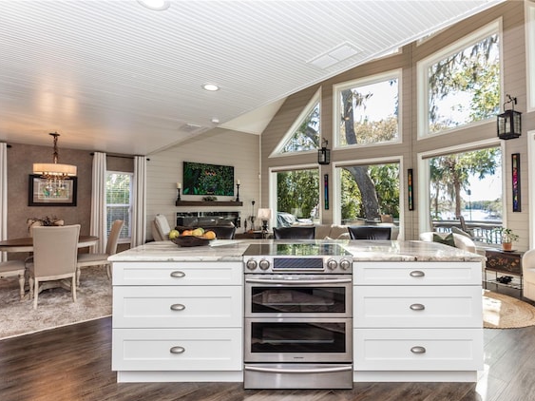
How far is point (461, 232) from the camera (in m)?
5.68
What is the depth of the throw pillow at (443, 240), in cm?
518.4
